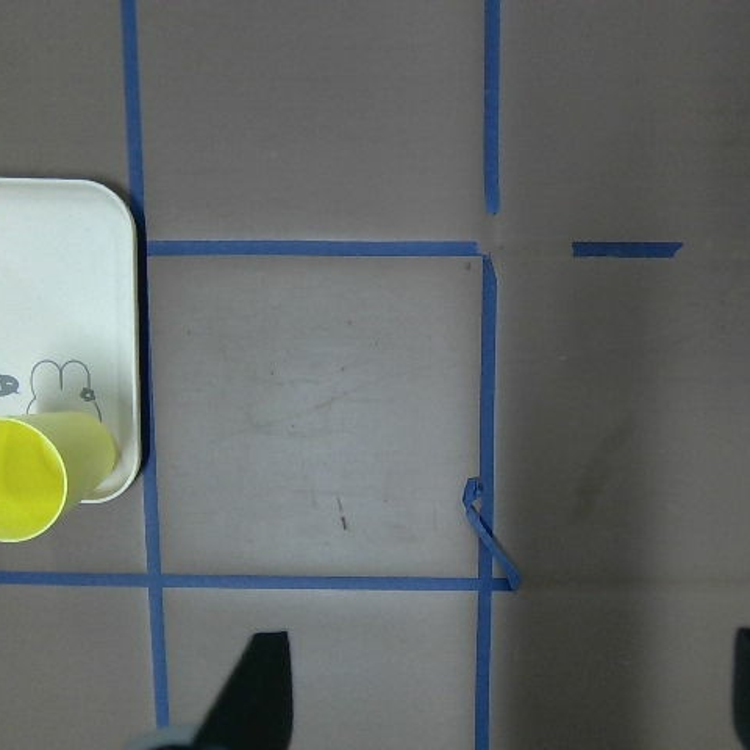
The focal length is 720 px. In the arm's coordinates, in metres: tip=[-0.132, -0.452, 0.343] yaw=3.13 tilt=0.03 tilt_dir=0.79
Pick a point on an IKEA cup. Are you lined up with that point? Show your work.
IKEA cup: at (27, 467)
Where the gripper would land: (487, 398)
Error right in the image ≈ -0.309 m
Error up in the image ≈ -0.040 m
Image right, in the arm's axes = (cos(yaw), sin(yaw)) = (cos(3.13), sin(3.13)) = (-1.000, 0.012)
Image up, in the arm's axes = (-sin(yaw), cos(yaw)) = (-0.012, -1.000)
Move = error right · image right + error up · image up = -0.309 · (-1.000, 0.012) + (-0.040) · (-0.012, -1.000) = (0.309, 0.036) m
Target = tip + move = (-0.132, -0.452) + (0.309, 0.036) = (0.177, -0.416) m
Distance to move = √(0.309² + 0.036²) = 0.311 m
Lined up (within 0.02 m)? 0.311 ≥ 0.02, so no
